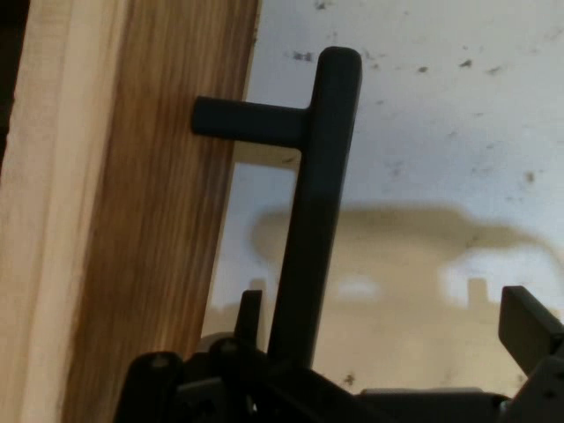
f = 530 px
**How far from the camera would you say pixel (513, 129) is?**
Roughly 23 cm

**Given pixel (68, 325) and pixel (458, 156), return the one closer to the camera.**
Pixel (68, 325)

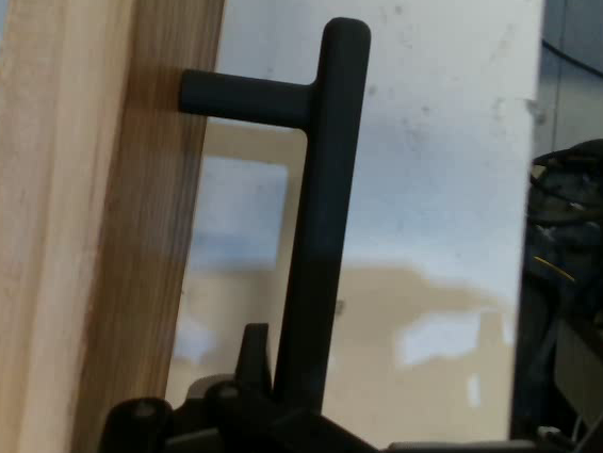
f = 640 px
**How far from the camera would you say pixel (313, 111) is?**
Roughly 18 cm

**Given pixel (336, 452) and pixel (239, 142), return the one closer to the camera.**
Pixel (336, 452)

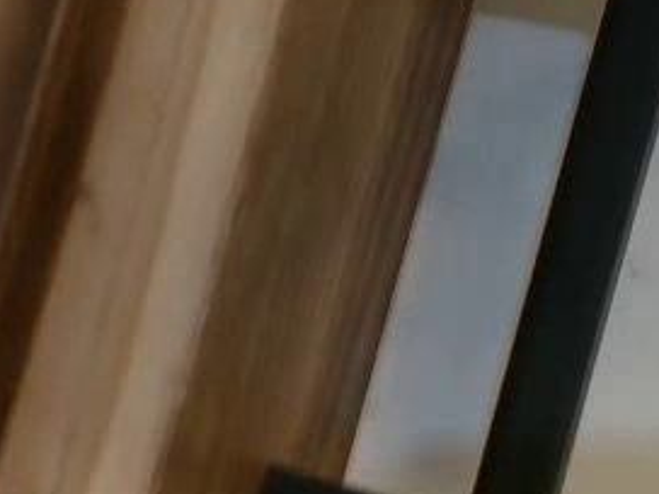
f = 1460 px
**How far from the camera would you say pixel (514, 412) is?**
Roughly 27 cm

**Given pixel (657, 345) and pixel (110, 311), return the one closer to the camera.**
Pixel (110, 311)

